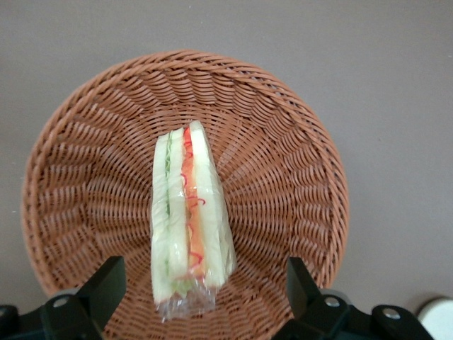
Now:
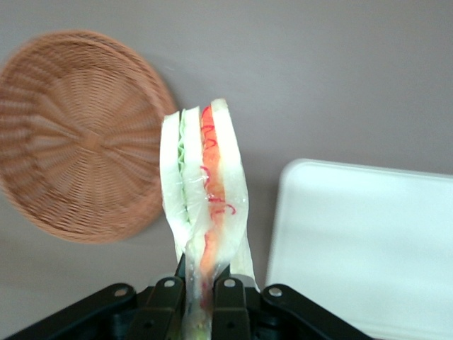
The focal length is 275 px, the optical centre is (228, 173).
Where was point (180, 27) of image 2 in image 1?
[353, 91]
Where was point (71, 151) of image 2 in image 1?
[149, 212]
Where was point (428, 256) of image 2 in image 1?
out of view
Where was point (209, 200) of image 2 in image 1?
moved
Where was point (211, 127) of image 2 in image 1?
moved
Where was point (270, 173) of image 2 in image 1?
[404, 301]
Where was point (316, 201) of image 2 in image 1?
out of view
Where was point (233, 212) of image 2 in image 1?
moved
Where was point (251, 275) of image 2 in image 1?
moved
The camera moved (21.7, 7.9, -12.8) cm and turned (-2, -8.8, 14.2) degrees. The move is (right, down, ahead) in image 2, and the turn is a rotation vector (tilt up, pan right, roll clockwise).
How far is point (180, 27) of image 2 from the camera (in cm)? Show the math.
In image 1: (353, 91)
Lens distortion: small
Without the rotation = (353, 91) rotated by (2, 8.8, -14.2) degrees = (381, 37)
Parallax in x = 381 - 180 = 201 px
Pixels from centre = 381 - 228 = 153 px
Depth = (focal length * move right - pixels from centre * move ahead) / parallax = (275 * 21.7 - 153 * (-12.8)) / 201 = (5967.5 - (-1958.4)) / 201 = 7925.9 / 201 = 39.4 cm
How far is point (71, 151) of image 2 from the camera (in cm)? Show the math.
In image 1: (149, 212)
Lens distortion: small
Without the rotation = (149, 212) rotated by (2, 8.8, -14.2) degrees = (203, 214)
Parallax in x = 203 - 71 = 132 px
Pixels from centre = 203 - 228 = -25 px
Depth = (focal length * move right - pixels from centre * move ahead) / parallax = (275 * 21.7 - (-25) * (-12.8)) / 132 = (5967.5 - 320) / 132 = 5647.5 / 132 = 42.8 cm
